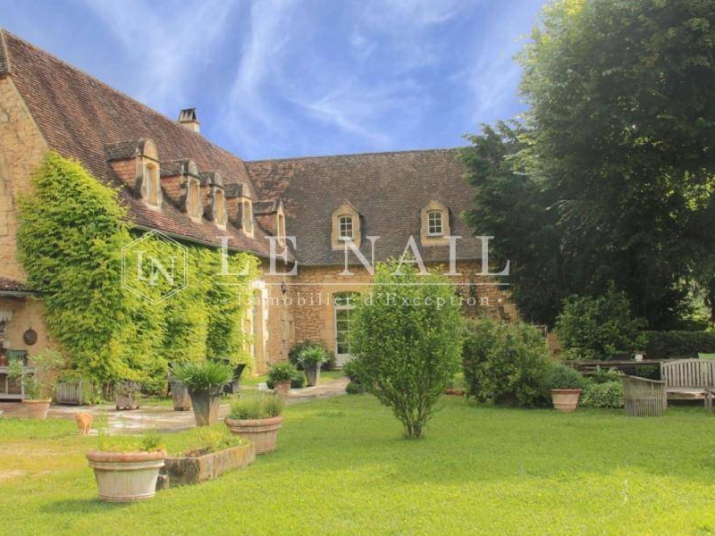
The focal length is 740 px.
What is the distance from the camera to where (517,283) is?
21285 mm

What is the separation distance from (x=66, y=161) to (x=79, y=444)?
7107mm

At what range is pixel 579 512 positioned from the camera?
565cm

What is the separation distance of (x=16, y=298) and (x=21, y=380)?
2058 millimetres

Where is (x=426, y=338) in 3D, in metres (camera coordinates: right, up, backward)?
(0.86, -0.87, -9.28)

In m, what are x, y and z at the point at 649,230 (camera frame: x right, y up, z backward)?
(6.41, 0.83, -16.72)

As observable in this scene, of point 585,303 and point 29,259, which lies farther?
point 585,303

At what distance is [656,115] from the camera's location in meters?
14.3

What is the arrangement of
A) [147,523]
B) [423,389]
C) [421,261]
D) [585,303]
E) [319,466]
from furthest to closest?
[421,261]
[585,303]
[423,389]
[319,466]
[147,523]

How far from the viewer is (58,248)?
47.8ft

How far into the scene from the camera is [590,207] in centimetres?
1608

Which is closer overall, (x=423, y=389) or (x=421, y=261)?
(x=423, y=389)

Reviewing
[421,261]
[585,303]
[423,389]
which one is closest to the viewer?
[423,389]

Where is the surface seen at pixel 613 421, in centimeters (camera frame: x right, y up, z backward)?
(382, -230, -1131)

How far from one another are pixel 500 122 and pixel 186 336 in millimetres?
11163

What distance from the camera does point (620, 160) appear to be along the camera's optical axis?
50.9 ft

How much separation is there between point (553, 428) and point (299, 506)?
18.6 feet

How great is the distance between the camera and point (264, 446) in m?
8.53

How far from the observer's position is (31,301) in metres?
14.8

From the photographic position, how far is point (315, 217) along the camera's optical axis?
25.9m

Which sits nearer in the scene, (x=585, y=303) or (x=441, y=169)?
(x=585, y=303)

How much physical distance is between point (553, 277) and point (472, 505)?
15.2m

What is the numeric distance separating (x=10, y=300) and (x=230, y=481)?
979cm
